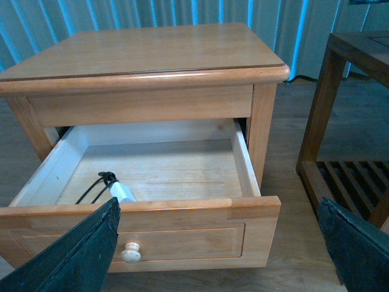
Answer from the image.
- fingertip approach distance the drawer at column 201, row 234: 133 millimeters.
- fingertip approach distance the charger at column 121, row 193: 230 millimeters.
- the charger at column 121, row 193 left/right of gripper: Left.
